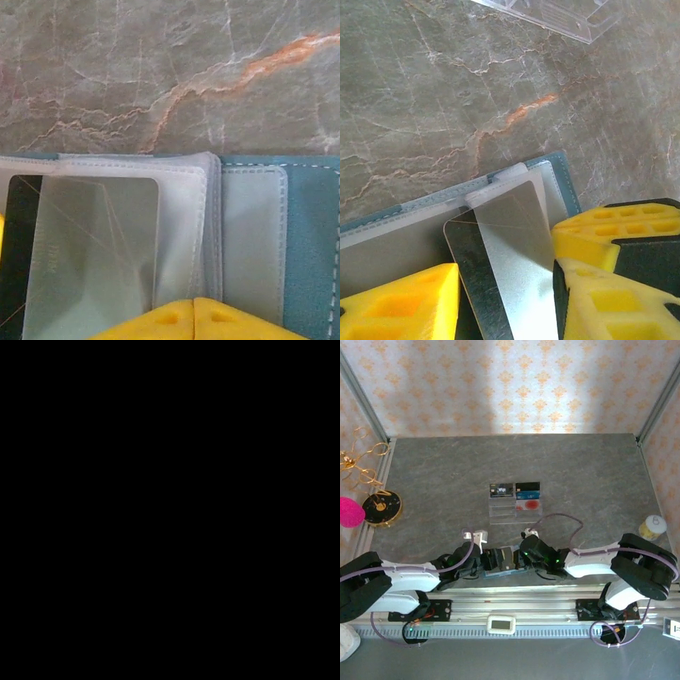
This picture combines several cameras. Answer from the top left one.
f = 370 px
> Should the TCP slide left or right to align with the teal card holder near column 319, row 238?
right
